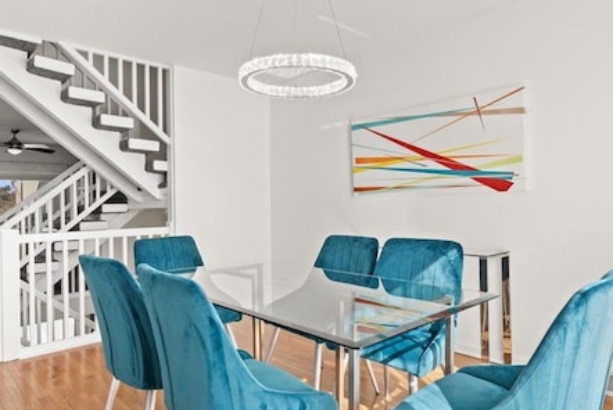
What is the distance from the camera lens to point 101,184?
519cm

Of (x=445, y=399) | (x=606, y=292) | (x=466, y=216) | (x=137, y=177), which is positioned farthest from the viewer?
(x=137, y=177)

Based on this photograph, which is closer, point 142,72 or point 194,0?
point 194,0

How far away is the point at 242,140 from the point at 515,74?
99.2 inches

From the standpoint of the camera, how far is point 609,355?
124 centimetres

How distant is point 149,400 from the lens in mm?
1710

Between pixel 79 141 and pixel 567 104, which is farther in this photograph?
pixel 79 141

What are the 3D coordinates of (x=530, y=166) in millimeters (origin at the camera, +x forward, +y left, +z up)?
(3028, -1417, 242)

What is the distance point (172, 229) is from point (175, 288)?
2937mm

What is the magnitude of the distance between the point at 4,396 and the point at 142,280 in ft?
5.98

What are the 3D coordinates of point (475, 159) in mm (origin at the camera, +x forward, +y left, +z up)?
(3265, -1159, 312)

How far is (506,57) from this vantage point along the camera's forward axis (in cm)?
314

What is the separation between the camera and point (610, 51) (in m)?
2.73

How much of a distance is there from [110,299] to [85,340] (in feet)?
6.84

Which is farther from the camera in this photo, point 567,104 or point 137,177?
point 137,177

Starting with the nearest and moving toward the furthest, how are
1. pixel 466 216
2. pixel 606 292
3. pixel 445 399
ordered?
pixel 606 292, pixel 445 399, pixel 466 216

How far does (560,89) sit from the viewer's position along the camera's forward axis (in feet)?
9.54

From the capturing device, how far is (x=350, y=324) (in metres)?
1.57

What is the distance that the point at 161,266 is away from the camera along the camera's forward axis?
2.79 metres

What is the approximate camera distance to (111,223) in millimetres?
5020

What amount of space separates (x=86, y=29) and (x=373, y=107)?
2313 millimetres

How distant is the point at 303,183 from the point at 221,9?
76.4 inches

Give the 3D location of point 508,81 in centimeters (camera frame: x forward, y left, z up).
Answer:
(312, -132, 82)
